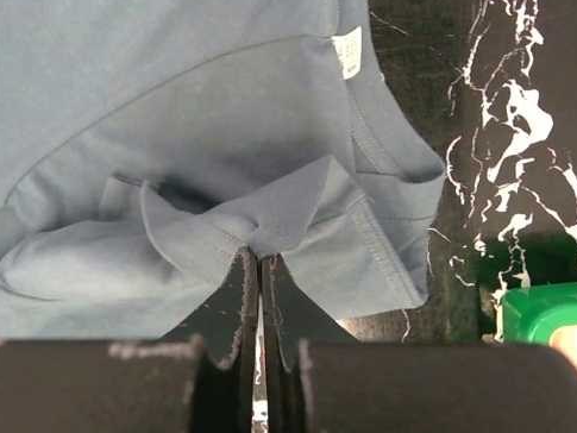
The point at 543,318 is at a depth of 9 inches.
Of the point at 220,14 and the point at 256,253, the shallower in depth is the point at 256,253.
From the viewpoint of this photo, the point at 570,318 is 9 inches away.
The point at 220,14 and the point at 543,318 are 9 inches apart.
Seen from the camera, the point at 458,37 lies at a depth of 10 inches.
